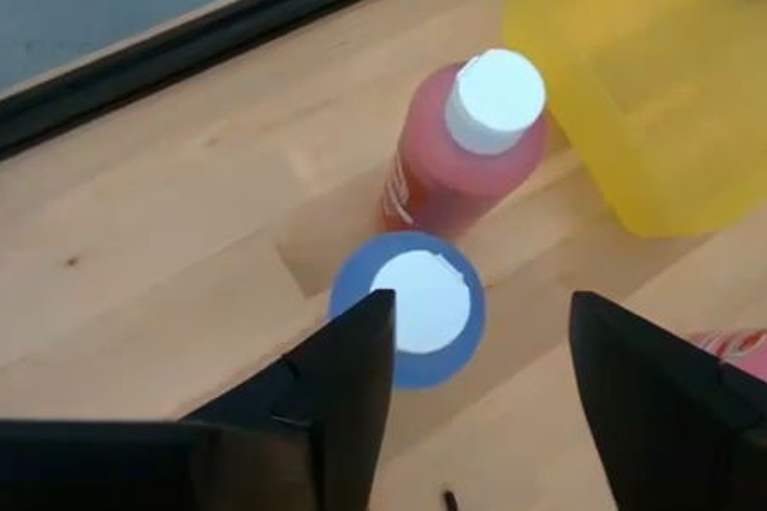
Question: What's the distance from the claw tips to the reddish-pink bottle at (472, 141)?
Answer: 8.1 centimeters.

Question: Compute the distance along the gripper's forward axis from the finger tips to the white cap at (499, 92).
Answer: Roughly 7.3 centimeters ahead of the tips.

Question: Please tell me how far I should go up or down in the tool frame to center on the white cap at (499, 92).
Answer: Move 3.4 centimeters up.

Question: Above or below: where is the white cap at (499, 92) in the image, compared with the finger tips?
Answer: The white cap at (499, 92) appears above the finger tips in the image.

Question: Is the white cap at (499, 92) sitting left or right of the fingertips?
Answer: Easy: right.

